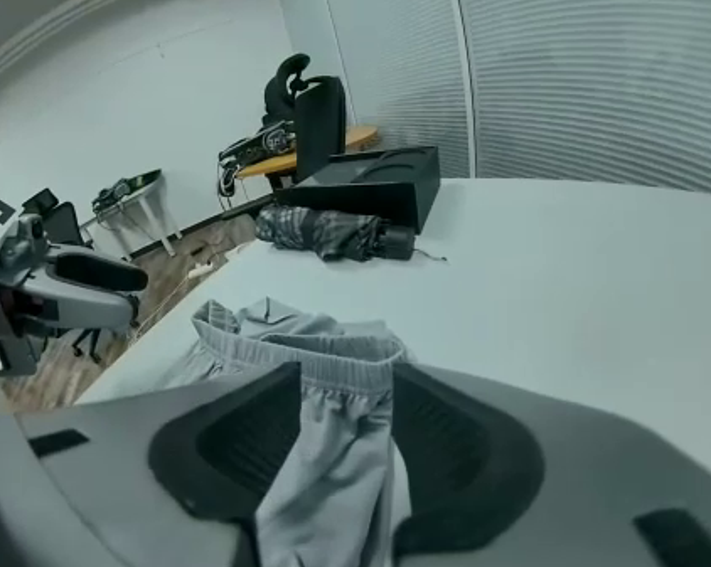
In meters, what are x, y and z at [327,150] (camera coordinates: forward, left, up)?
(0.652, 0.079, 0.373)

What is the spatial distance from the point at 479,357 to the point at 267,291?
259 mm

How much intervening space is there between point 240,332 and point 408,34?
4.362 ft

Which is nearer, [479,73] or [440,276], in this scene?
[440,276]

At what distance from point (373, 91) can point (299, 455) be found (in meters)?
1.668

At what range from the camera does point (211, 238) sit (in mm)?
2355

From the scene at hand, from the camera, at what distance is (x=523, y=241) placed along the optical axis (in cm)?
29.0

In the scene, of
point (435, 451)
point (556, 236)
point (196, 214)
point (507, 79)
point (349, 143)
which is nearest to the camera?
point (435, 451)

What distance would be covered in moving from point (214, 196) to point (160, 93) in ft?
4.065

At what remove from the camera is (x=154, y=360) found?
0.876 ft

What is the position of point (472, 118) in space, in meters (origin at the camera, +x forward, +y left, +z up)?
(0.824, -0.473, 0.634)

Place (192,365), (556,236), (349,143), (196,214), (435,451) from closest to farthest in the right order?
(435,451)
(192,365)
(556,236)
(349,143)
(196,214)

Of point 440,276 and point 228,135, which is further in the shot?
point 228,135

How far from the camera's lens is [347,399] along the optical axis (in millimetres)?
177

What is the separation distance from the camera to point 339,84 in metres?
0.518

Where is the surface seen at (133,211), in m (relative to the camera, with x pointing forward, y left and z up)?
(2.124, 2.370, 0.680)

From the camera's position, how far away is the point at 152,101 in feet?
5.569

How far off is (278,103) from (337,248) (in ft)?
2.247

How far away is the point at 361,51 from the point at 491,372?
5.585 feet

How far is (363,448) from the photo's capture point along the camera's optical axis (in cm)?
16.3

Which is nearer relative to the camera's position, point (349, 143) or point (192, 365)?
point (192, 365)

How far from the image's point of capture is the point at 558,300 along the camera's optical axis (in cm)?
21.4

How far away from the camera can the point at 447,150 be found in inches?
41.13
